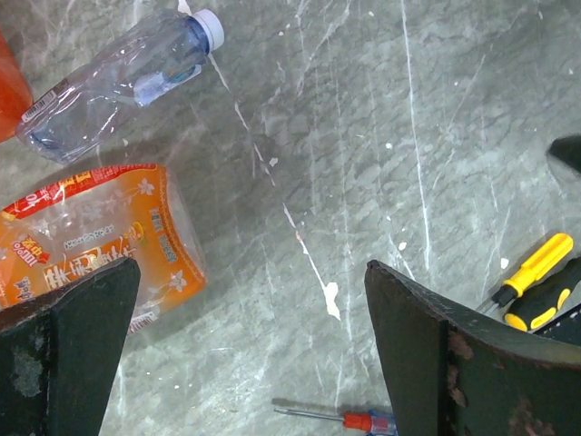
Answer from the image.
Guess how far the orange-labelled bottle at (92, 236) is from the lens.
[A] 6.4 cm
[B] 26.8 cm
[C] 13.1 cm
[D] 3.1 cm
B
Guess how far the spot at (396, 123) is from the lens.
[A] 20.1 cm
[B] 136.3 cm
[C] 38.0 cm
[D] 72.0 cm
C
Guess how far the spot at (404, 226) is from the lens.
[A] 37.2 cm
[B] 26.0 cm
A
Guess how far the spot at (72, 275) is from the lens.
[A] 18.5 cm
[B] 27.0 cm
B
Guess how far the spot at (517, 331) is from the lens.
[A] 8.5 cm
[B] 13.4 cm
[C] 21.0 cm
A
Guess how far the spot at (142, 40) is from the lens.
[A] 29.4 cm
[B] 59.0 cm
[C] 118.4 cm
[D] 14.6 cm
A
